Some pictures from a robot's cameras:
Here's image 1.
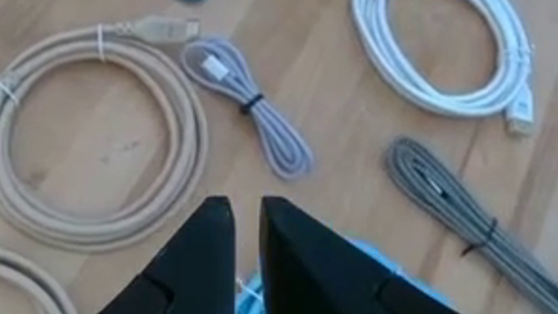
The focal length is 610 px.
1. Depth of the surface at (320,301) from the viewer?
73 mm.
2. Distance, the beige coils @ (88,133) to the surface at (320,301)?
322 mm.
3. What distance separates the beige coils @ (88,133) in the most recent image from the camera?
369 mm.
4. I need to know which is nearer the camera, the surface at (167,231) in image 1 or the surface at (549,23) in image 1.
The surface at (167,231) in image 1.
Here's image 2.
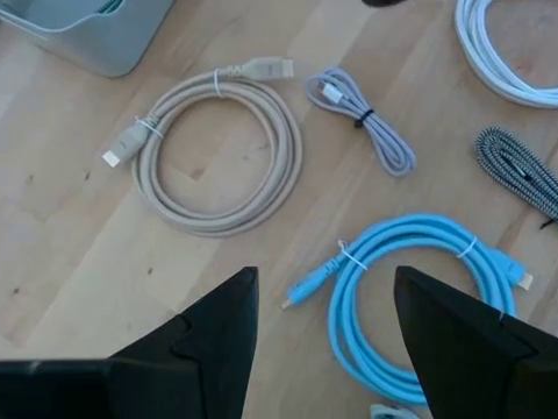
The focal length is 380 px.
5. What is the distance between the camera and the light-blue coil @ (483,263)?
274 mm.
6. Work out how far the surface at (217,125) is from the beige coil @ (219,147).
20 mm.
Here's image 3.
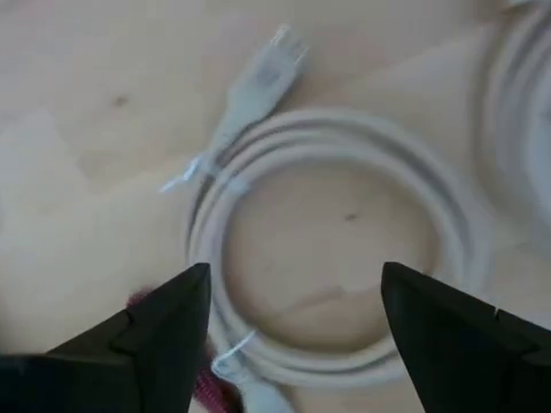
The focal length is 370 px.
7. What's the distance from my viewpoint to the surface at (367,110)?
157 mm.
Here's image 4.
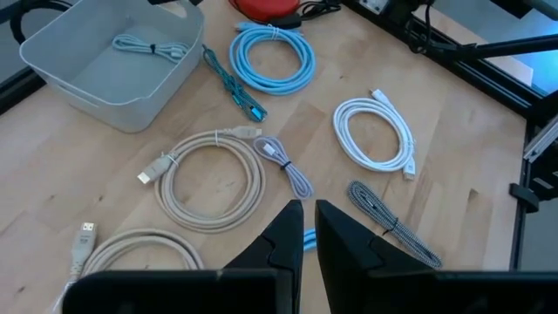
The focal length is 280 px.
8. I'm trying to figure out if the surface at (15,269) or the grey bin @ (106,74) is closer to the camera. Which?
The surface at (15,269).
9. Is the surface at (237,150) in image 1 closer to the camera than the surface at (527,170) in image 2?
No.
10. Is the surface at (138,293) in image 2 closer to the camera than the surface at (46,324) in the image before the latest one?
No.
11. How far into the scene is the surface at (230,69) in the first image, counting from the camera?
400 mm.
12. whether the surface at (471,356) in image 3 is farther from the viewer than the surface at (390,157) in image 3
No.
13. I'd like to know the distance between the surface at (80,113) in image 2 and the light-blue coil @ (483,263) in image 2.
362 mm.
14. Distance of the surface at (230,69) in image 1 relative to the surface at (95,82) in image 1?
88 mm.
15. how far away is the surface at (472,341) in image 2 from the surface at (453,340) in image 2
7 mm.
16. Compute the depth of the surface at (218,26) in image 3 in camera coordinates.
154 mm.
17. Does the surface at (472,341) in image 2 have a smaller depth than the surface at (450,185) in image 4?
Yes.
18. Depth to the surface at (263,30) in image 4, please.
500 mm.
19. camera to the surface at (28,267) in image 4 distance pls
300 mm.
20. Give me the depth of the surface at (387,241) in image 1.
422 mm.
